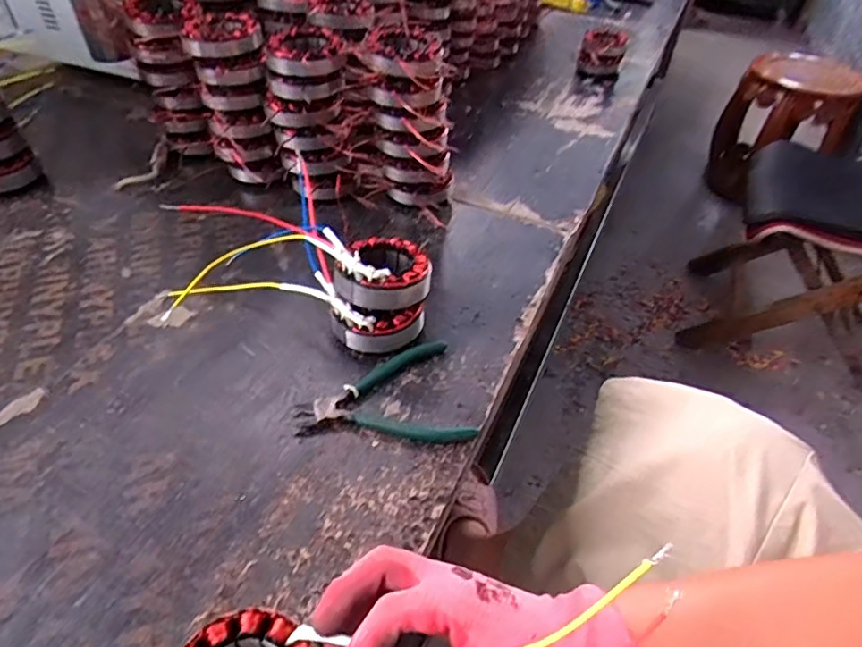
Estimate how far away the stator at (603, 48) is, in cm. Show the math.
Edge pixels: (578, 51), (626, 51)
Actual size parallel to the image plane ≈ 9.2 cm
Apparent size = 626 − 578 = 48 px
Focal length ≈ 560 px
Depth = focal length × actual size / apparent size = 560 × 9.2 / 48 = 107.3 cm
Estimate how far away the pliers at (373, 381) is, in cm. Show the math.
Edge pixels: (300, 406), (445, 350)
Actual size parallel to the image plane ≈ 13.5 cm
Apparent size = √((445 − 300)² + (406 − 350)²) = 155 px
Depth = focal length × actual size / apparent size = 560 × 13.5 / 155 = 48.8 cm
